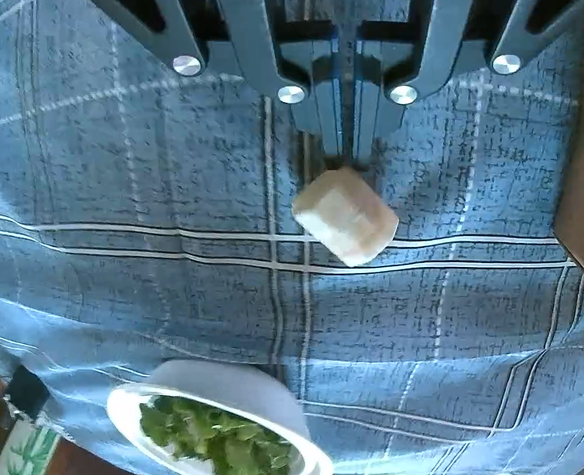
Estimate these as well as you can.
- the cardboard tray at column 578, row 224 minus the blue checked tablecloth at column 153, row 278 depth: -7.4 centimeters
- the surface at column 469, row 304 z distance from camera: 15.1 centimeters
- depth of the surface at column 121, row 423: 18.3 centimeters
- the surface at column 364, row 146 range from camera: 10.7 centimeters
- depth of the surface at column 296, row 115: 9.6 centimeters
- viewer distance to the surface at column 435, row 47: 5.9 centimeters
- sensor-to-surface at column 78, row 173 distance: 15.2 centimeters
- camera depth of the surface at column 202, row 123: 13.0 centimeters
